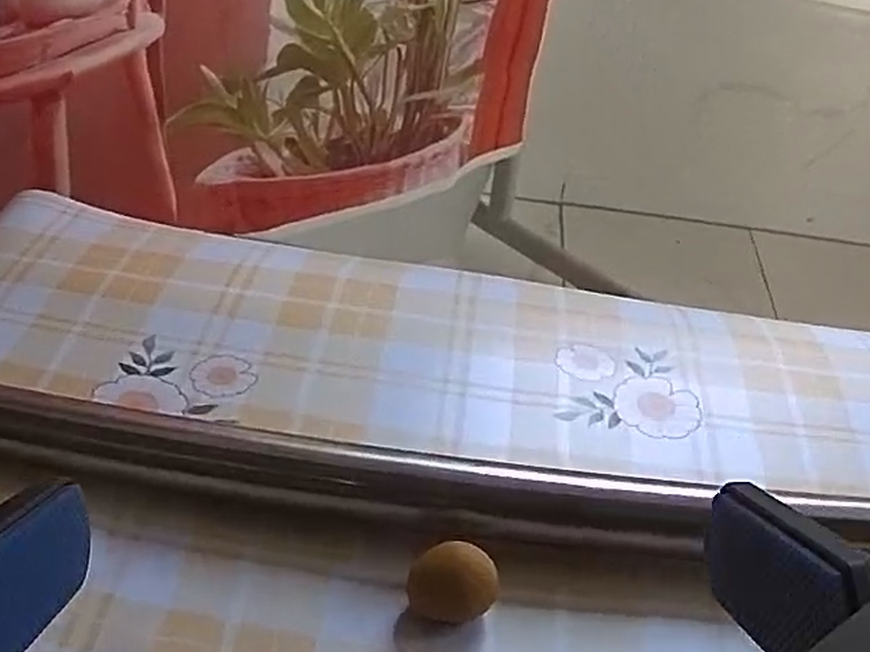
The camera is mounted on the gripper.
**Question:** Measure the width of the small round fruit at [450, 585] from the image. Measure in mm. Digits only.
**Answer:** 29

